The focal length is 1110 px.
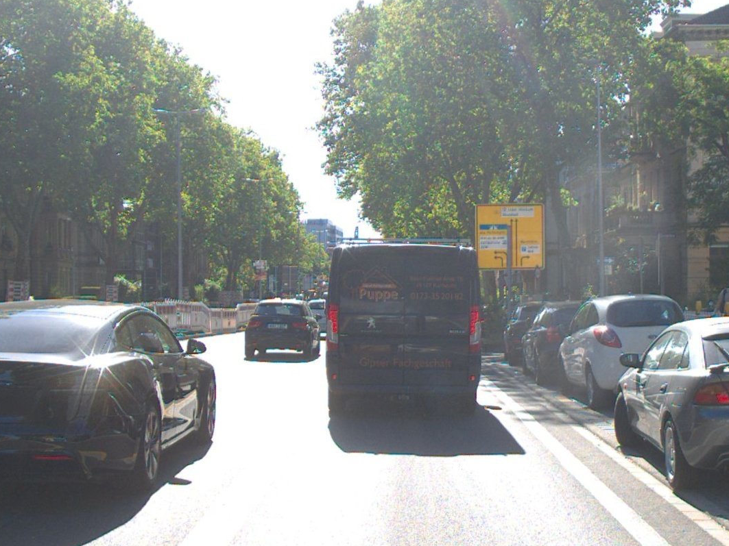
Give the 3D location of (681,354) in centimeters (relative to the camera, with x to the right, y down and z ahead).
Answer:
(272, 67, 936)

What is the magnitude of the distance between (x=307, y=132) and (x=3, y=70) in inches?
589

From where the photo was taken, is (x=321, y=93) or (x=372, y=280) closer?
(x=372, y=280)

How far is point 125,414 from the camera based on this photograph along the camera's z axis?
26.3 ft

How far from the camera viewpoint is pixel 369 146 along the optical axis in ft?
194

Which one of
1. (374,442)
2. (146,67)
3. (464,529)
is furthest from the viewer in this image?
(146,67)

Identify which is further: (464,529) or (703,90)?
(703,90)

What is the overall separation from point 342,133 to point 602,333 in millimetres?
43496

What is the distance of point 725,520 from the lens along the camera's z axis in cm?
773

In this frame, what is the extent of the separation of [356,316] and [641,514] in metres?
6.44

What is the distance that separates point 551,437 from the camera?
12372 millimetres

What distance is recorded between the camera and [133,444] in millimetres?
8119

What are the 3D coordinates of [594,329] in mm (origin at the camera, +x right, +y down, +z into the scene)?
(3258, 767, 15492)

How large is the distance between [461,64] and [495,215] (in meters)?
19.7

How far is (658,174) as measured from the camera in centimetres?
5638

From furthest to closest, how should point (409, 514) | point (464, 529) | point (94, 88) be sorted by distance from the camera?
point (94, 88) → point (409, 514) → point (464, 529)

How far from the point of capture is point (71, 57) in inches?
2242

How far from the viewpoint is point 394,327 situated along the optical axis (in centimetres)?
1387

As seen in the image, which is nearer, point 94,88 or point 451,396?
point 451,396

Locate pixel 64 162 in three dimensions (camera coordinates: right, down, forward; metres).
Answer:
(-14.22, -4.99, 53.69)

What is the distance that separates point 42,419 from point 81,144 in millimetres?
47764

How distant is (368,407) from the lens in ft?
45.2

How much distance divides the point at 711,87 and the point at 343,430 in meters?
26.9
